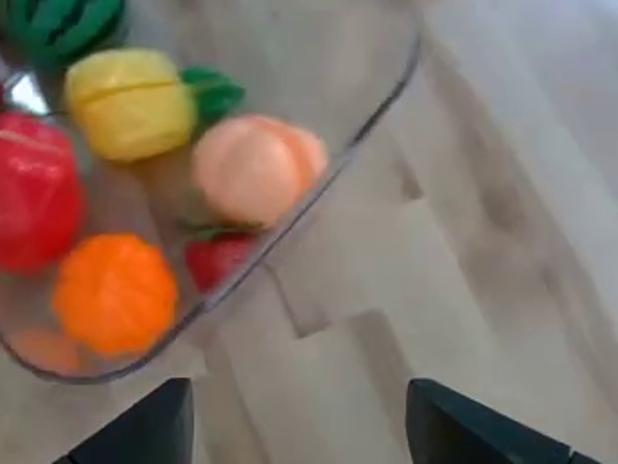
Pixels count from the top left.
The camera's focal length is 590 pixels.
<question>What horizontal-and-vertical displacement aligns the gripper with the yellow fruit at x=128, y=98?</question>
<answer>67 mm left, 50 mm up</answer>
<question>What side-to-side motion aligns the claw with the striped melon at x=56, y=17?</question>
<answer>101 mm left</answer>
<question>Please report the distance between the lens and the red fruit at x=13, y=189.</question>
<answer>229 mm</answer>
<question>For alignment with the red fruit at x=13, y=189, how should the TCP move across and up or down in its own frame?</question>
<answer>108 mm left, 17 mm up</answer>
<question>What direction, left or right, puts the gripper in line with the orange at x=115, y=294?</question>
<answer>Left</answer>
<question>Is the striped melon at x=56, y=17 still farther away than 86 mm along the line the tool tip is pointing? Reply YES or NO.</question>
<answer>YES</answer>
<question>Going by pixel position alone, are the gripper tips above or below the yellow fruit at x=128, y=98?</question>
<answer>Below</answer>
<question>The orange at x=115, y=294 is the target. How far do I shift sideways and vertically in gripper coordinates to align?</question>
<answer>69 mm left, 23 mm down</answer>
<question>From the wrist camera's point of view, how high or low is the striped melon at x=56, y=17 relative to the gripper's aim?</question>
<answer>84 mm up</answer>
